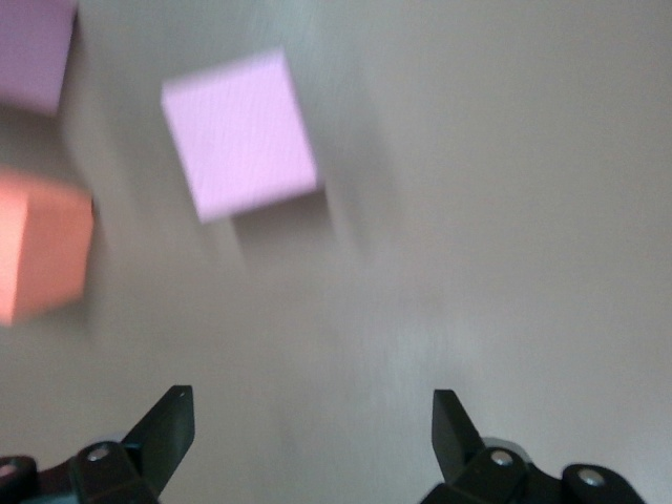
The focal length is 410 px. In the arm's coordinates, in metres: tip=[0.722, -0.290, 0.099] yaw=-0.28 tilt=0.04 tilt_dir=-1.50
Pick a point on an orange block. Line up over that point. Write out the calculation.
Orange block: at (45, 214)
Where the gripper would land: (321, 330)
Error right in the image ≈ -0.142 m
Error up in the image ≈ 0.081 m
Image right, in the arm's axes = (cos(yaw), sin(yaw)) = (cos(-0.28), sin(-0.28)) = (0.961, -0.276)
Image up, in the arm's axes = (-sin(yaw), cos(yaw)) = (0.276, 0.961)
Move = error right · image right + error up · image up = -0.142 · (0.961, -0.276) + 0.081 · (0.276, 0.961) = (-0.114, 0.117) m
Target = tip + move = (0.722, -0.290) + (-0.114, 0.117) = (0.608, -0.173) m
Length of the move = √((-0.114)² + 0.117²) = 0.163 m
Lined up already (within 0.02 m)? 0.163 ≥ 0.02, so no
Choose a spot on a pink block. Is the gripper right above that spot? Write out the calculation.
Pink block: at (232, 114)
Where the gripper would land: (321, 330)
Error right in the image ≈ -0.036 m
Error up in the image ≈ 0.125 m
Image right, in the arm's axes = (cos(yaw), sin(yaw)) = (cos(-0.28), sin(-0.28)) = (0.961, -0.276)
Image up, in the arm's axes = (-sin(yaw), cos(yaw)) = (0.276, 0.961)
Move = error right · image right + error up · image up = -0.036 · (0.961, -0.276) + 0.125 · (0.276, 0.961) = (0.000, 0.130) m
Target = tip + move = (0.722, -0.290) + (0.000, 0.130) = (0.722, -0.160) m
Length of the move = √(0.000² + 0.130²) = 0.130 m
Lined up (within 0.02 m)? 0.130 ≥ 0.02, so no
